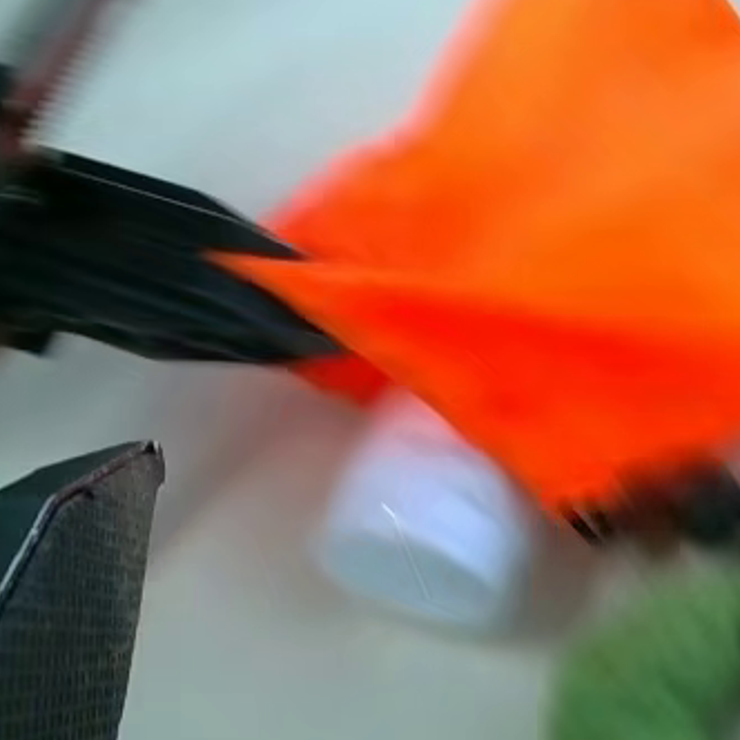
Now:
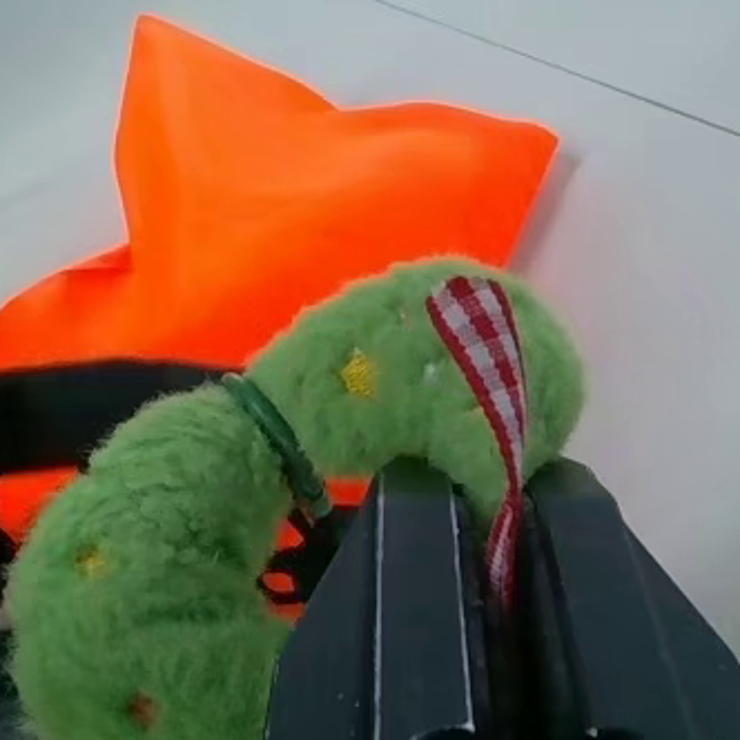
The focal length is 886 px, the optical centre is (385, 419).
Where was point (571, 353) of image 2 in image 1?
moved
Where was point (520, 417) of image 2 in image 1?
moved
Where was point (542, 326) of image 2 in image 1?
moved
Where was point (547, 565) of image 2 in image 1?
on the gripper
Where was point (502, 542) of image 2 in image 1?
on the gripper
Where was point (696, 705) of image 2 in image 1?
on the gripper
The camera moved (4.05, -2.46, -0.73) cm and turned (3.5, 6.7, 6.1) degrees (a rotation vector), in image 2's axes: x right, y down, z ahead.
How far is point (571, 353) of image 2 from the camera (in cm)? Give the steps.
In image 1: it moved, so can't triangulate
Depth ≈ 10.2 cm
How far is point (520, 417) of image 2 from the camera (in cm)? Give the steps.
In image 1: it moved, so can't triangulate
Depth ≈ 9.2 cm
